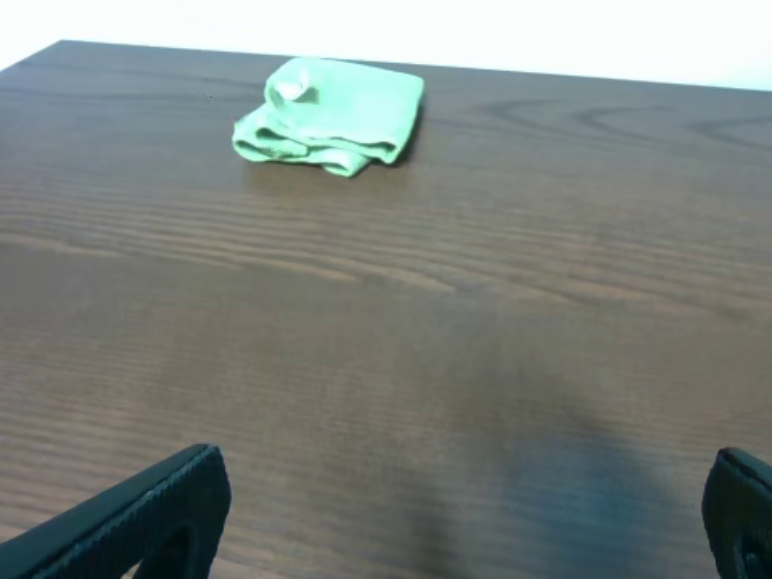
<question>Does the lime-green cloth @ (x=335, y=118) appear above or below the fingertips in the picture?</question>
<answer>In the picture, the lime-green cloth @ (x=335, y=118) is above the fingertips.</answer>
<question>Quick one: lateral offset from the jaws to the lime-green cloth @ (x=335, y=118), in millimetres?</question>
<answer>Relative to the jaws, the side-to-side position of the lime-green cloth @ (x=335, y=118) is 103 millimetres to the left.</answer>
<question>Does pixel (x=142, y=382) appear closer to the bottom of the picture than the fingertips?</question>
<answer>No.</answer>
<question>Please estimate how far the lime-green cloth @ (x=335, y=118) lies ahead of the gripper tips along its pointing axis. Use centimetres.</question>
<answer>The along-axis distance from the fingertips to the lime-green cloth @ (x=335, y=118) works out to 37.1 centimetres.</answer>
